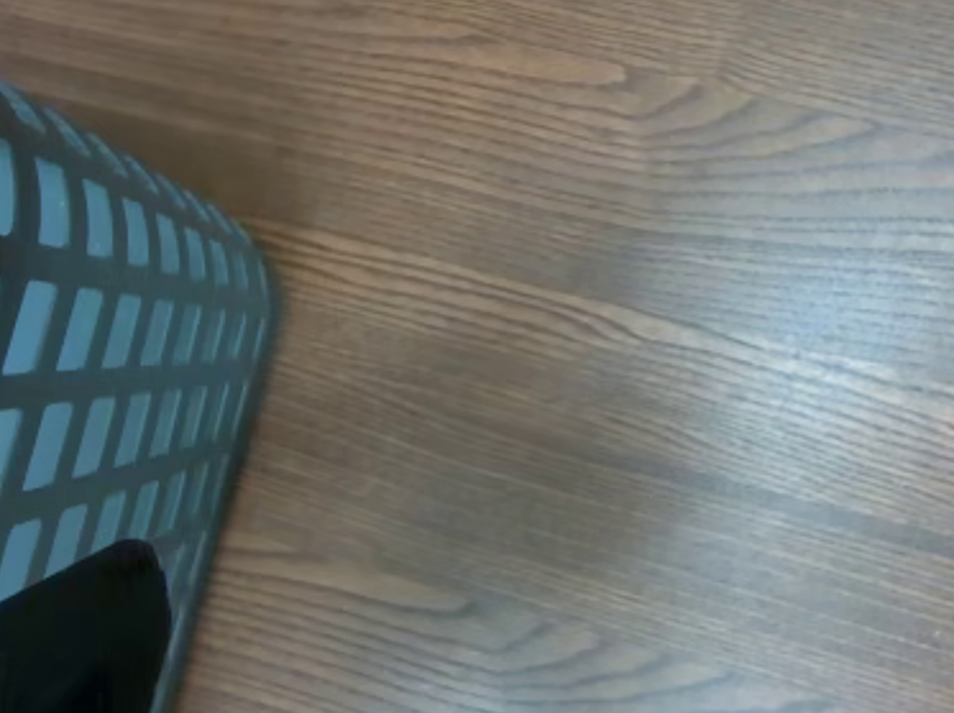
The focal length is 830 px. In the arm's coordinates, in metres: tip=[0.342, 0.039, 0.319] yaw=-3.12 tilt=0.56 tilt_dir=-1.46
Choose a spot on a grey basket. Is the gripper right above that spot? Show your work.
Grey basket: at (21, 297)
Where the gripper would land: (623, 426)
Gap right in the picture ≈ -0.156 m
Gap up in the picture ≈ 0.043 m
Picture right, in the arm's axes = (cos(yaw), sin(yaw)) = (cos(-3.12), sin(-3.12)) = (-1.000, -0.022)
Picture up, in the arm's axes = (-sin(yaw), cos(yaw)) = (0.022, -1.000)
Move = gap right × picture right + gap up × picture up = -0.156 × (-1.000, -0.022) + 0.043 × (0.022, -1.000) = (0.157, -0.040) m
Target = tip + move = (0.342, 0.039) + (0.157, -0.040) = (0.499, -0.001) m
Distance to move = √(0.157² + (-0.040)²) = 0.162 m
Lined up (within 0.02 m)? 0.162 ≥ 0.02, so no
